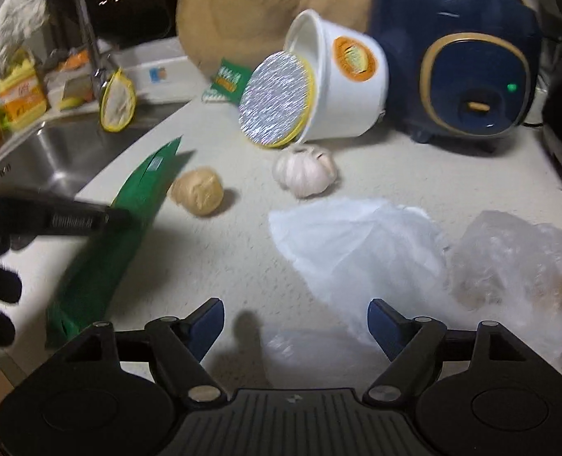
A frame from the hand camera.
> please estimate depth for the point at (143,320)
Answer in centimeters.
18.5cm
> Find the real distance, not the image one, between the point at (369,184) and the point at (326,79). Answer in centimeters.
10.0cm
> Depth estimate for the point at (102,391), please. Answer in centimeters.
5.0cm
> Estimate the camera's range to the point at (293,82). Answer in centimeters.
28.9cm
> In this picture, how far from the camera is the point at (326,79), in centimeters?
23.1cm
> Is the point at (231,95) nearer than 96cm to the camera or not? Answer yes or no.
yes
